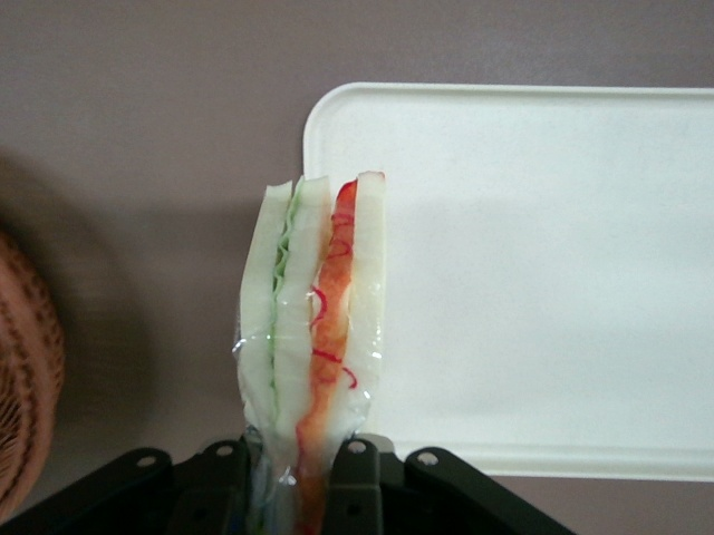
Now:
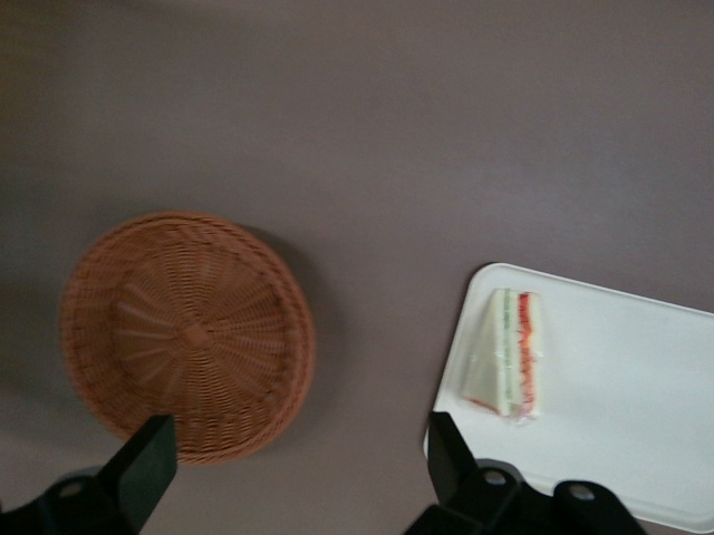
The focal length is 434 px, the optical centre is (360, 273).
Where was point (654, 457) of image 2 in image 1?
[693, 373]
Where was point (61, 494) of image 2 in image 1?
on the gripper
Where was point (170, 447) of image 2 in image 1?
on the gripper
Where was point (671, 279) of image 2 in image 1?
[676, 43]
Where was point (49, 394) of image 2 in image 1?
out of view
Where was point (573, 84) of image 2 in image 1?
out of view
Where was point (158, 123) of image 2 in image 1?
out of view
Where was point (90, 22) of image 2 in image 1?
out of view
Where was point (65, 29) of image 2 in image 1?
out of view
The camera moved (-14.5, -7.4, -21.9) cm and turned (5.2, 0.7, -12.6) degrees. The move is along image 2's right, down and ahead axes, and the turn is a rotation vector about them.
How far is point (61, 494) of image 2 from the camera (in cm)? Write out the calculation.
Same point in image 1: it moves with the camera, so can't triangulate
Depth ≈ 9.6 cm
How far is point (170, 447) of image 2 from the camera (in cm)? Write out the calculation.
Same point in image 1: it moves with the camera, so can't triangulate
Depth ≈ 13.8 cm
